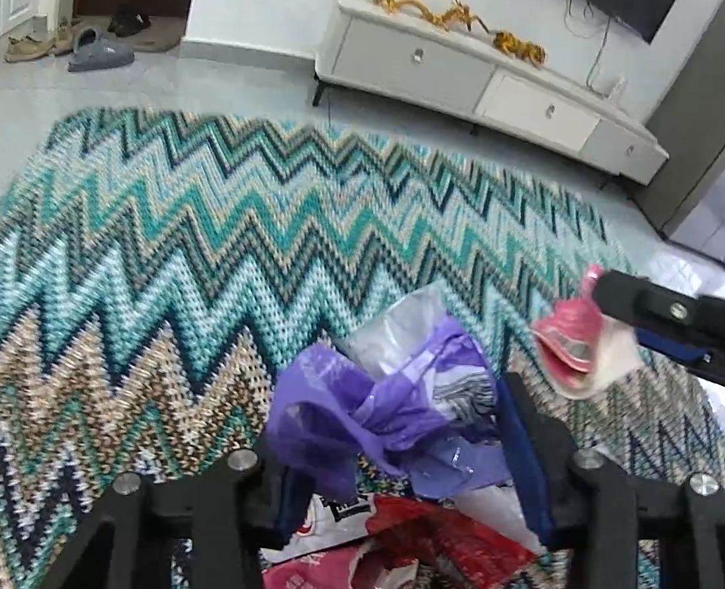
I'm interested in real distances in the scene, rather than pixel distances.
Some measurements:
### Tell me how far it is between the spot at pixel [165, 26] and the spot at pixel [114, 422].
2.24 m

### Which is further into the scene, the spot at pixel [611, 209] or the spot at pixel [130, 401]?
the spot at pixel [611, 209]

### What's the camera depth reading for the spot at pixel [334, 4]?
1.21 m

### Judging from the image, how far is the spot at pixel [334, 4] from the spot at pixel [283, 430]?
1.57 m

